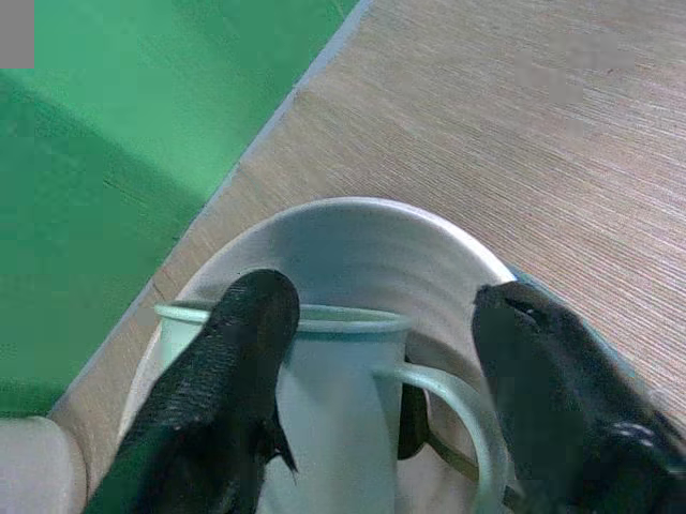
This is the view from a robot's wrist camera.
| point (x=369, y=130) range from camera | 0.274 m. |
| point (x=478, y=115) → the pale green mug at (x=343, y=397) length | 0.178 m. |
